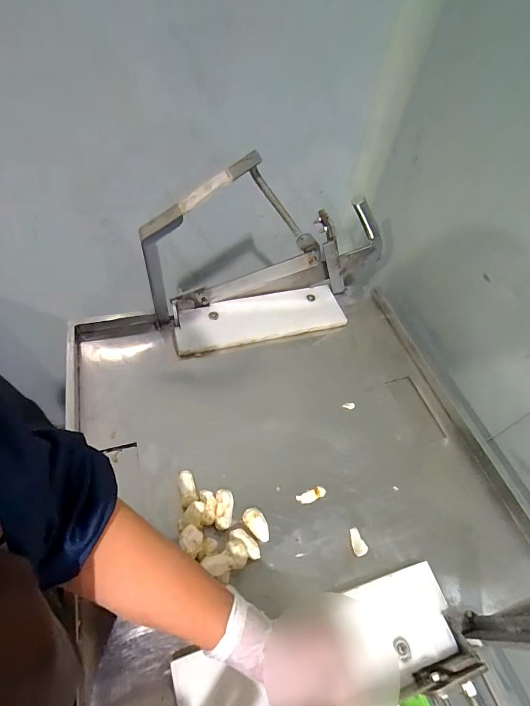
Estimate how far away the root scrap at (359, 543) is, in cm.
47.5
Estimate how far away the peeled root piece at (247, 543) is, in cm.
45.4
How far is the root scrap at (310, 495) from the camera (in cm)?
50.6
